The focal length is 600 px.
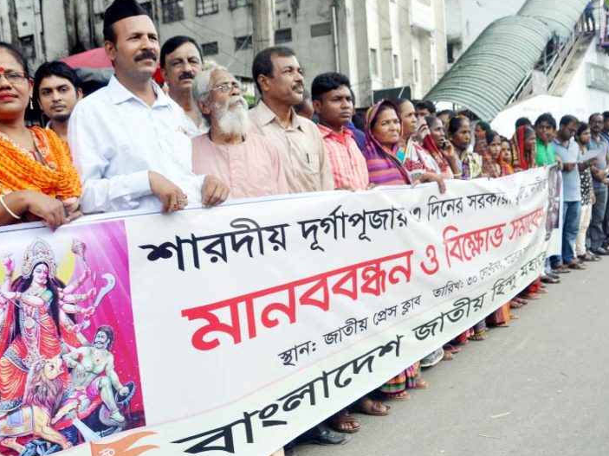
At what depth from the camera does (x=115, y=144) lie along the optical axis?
2.47m

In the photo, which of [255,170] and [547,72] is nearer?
[255,170]

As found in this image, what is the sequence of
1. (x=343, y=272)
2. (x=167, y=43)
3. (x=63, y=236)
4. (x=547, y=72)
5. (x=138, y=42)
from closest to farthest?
(x=63, y=236) < (x=138, y=42) < (x=343, y=272) < (x=167, y=43) < (x=547, y=72)

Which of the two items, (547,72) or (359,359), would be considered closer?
(359,359)

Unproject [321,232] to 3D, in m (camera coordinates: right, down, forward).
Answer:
(0.09, 0.02, 2.99)

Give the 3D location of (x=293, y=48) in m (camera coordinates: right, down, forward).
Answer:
(-0.45, -7.32, 24.42)

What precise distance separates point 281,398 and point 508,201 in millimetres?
2993

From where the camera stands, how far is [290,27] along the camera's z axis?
25.1 metres

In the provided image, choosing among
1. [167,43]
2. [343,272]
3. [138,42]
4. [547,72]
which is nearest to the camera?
[138,42]

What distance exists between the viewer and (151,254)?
229cm

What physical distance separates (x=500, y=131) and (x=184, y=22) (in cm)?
1729

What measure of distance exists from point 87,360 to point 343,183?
6.54 feet

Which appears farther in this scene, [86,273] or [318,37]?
[318,37]

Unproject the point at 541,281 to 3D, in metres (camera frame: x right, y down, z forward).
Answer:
(2.58, 0.58, 6.38)

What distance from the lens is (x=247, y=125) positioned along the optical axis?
2941 mm

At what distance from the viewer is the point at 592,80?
2401 cm

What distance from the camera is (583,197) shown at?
7.18 meters

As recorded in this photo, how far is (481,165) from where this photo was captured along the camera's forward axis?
5735 millimetres

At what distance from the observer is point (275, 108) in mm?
3492

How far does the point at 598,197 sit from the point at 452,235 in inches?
183

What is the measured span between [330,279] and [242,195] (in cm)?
60

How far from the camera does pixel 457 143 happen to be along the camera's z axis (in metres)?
5.42

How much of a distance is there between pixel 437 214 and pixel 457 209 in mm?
317
